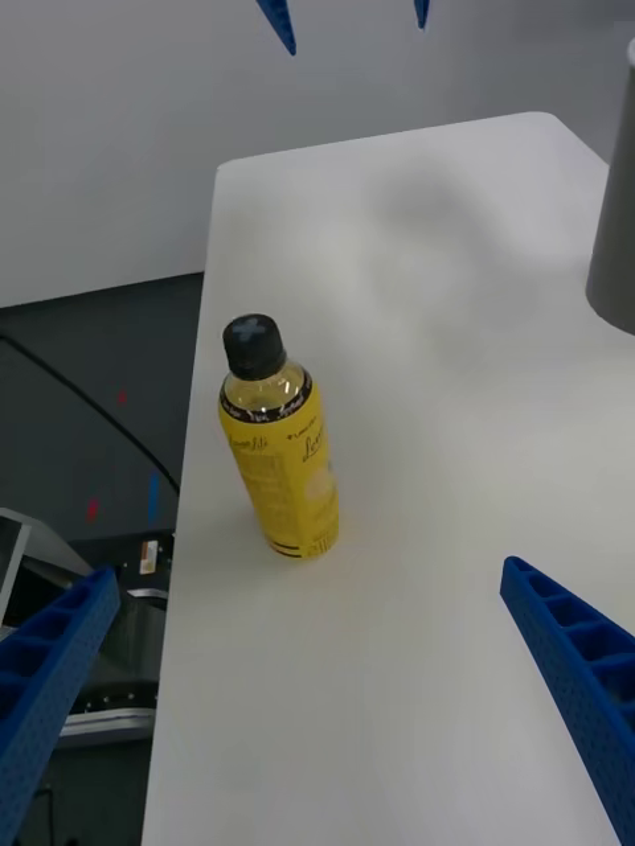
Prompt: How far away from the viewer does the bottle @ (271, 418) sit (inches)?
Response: 11.3 in

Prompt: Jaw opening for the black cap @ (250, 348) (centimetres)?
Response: 3.0 cm

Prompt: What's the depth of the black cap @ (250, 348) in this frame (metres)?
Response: 0.268 m

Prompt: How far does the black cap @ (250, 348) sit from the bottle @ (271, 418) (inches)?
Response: 1.6 in

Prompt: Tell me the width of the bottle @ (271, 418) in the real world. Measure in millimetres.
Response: 58 mm

